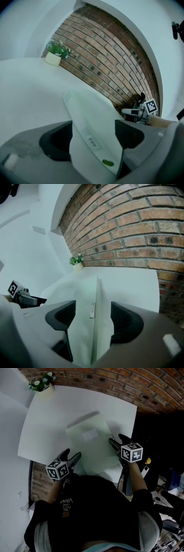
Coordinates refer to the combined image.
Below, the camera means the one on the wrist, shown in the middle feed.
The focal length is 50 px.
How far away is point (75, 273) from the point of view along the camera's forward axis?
597 mm

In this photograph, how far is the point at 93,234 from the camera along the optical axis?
0.328 metres

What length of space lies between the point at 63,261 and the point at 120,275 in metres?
0.742

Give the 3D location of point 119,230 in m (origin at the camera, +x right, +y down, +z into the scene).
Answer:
(0.144, -0.234, 0.213)

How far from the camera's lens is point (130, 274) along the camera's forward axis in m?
0.243

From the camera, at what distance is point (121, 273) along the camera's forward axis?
282 mm

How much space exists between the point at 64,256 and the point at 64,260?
0.058m

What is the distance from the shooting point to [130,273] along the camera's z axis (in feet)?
0.830

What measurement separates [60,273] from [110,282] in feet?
2.298

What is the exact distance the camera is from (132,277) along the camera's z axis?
222mm

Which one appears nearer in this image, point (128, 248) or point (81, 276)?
point (128, 248)

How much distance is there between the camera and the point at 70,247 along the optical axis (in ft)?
2.147

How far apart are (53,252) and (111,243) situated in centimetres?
72.8

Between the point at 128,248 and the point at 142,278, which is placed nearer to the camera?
the point at 142,278

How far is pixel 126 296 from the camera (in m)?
0.168

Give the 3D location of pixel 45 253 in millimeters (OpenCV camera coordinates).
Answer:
(-603, -294, 553)

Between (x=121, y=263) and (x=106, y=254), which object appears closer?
(x=121, y=263)
